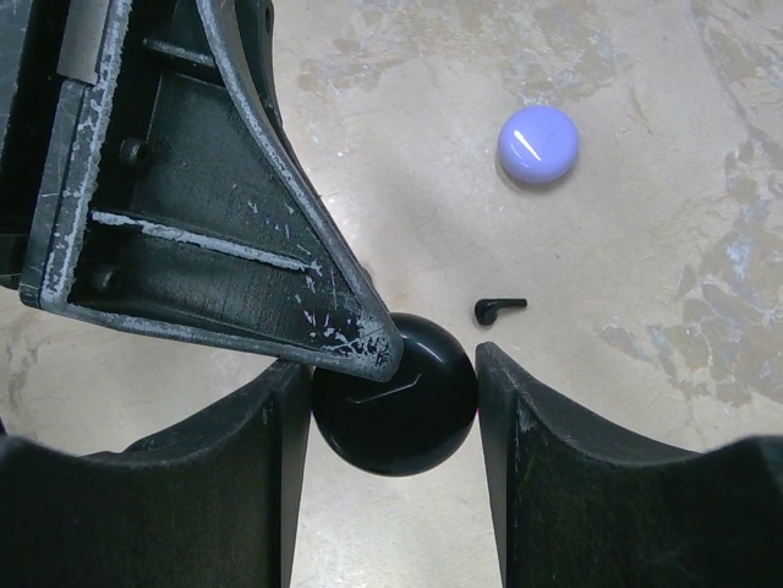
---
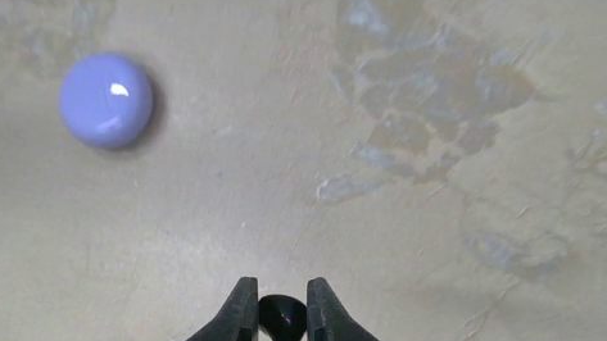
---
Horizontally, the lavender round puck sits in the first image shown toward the right.
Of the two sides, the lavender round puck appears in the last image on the left.
